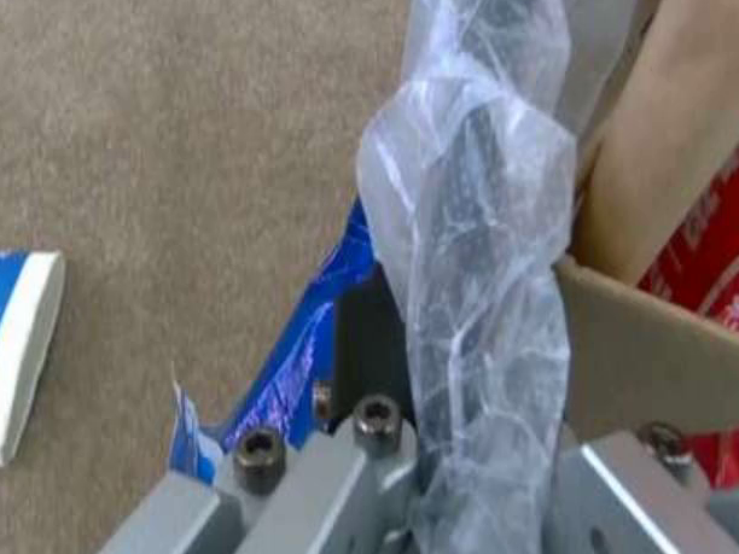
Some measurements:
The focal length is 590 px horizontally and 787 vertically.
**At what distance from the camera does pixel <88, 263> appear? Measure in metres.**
0.426 metres

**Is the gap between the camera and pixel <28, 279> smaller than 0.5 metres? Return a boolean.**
true

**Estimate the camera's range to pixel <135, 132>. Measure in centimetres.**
46.6 centimetres

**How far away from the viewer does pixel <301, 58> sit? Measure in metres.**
0.517 metres

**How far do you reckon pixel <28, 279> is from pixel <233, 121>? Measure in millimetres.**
179 millimetres

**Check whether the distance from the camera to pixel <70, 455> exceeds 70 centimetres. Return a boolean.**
false

